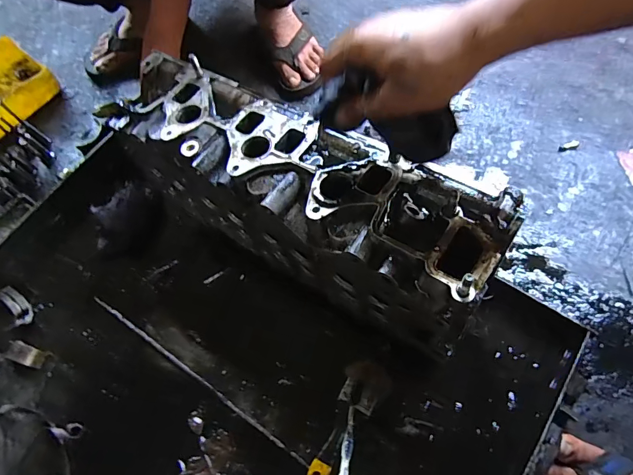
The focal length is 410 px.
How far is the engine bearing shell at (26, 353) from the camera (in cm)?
60.9
